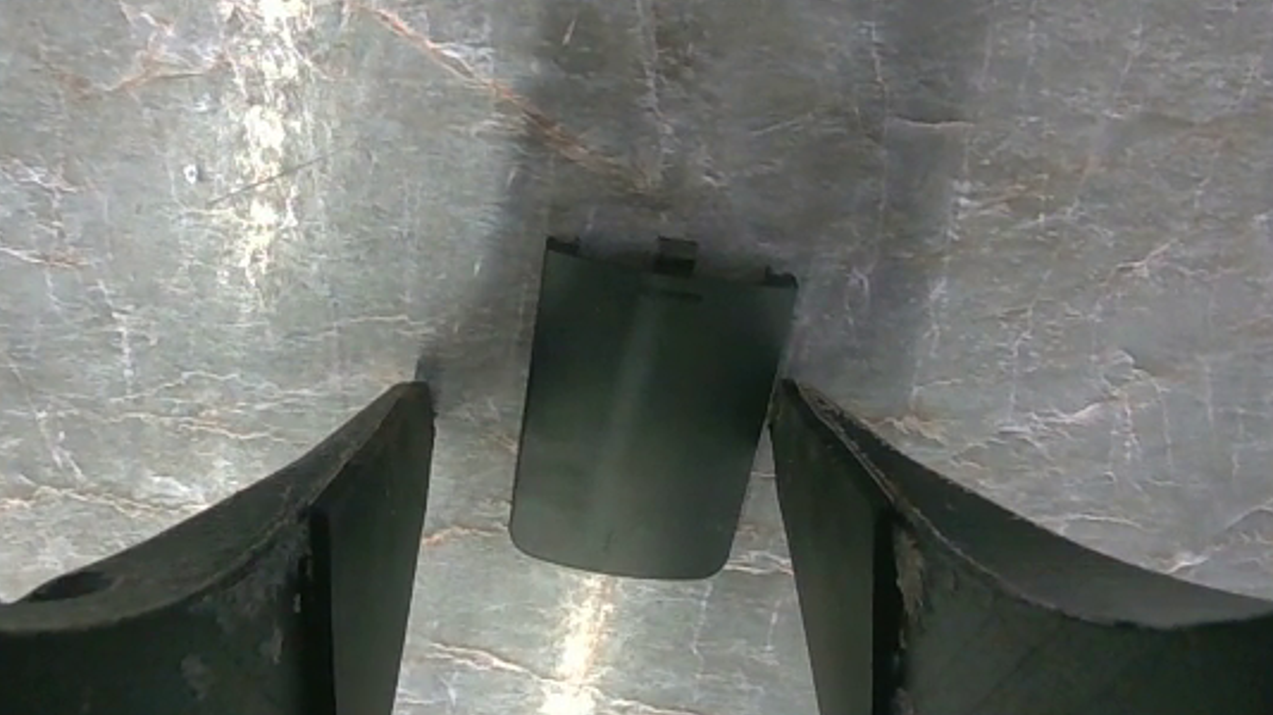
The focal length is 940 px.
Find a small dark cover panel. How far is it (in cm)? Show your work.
Location: (654, 363)
Opposite edges: (528, 391), (762, 425)
Span in the image = sqrt((762 - 528)^2 + (425 - 391)^2) = 236 px
Real span ≈ 3.8 cm
Distance = focal length * real span / span in the image = 940 * 3.8 / 236 = 15.1 cm
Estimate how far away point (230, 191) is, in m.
0.140
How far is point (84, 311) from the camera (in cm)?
14.8
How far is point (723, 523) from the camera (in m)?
0.158
